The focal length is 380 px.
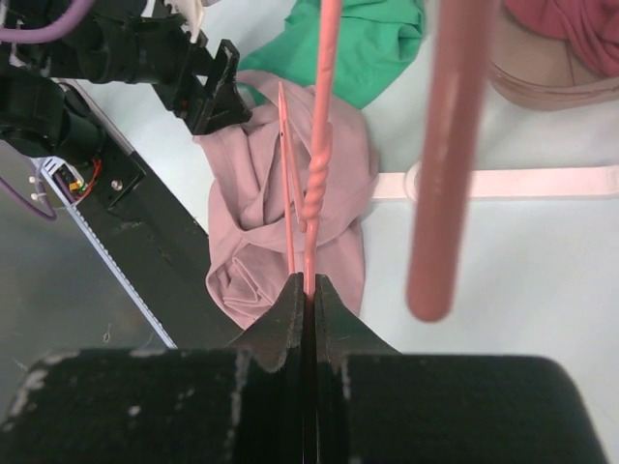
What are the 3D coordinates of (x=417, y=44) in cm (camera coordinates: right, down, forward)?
(12.3, -22.5, 44.5)

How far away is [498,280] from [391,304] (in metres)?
0.11

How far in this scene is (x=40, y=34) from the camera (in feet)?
0.86

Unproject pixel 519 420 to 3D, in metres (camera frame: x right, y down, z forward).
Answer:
(0.017, 0.015, 0.030)

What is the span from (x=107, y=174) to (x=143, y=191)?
62mm

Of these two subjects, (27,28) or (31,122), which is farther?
(31,122)

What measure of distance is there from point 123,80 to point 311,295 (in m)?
0.31

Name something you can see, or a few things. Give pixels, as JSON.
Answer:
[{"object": "hanger", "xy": [317, 184]}]

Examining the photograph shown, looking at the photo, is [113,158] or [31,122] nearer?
[31,122]

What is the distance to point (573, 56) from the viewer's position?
0.40 meters

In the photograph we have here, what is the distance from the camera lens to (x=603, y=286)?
0.37 metres

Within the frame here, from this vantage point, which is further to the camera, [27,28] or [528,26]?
[528,26]

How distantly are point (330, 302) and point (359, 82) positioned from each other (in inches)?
15.56

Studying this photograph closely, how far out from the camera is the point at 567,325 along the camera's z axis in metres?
0.37

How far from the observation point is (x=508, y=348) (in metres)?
0.38

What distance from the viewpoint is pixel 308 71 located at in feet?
1.46

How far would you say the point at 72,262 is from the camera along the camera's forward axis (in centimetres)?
51.7

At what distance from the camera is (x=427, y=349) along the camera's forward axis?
1.310 ft
